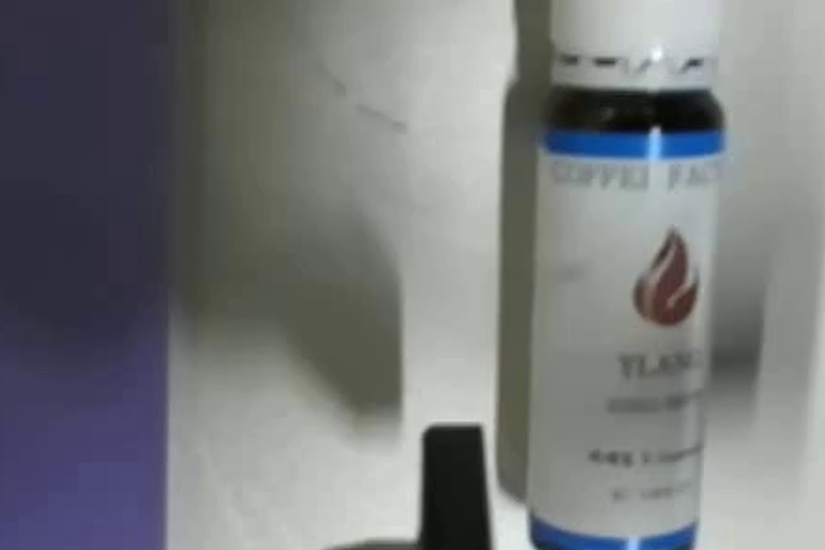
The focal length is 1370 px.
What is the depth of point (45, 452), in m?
0.184
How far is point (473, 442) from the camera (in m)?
0.158
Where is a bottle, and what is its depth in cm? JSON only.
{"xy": [622, 302], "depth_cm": 17.8}
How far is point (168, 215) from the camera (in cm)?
17.8
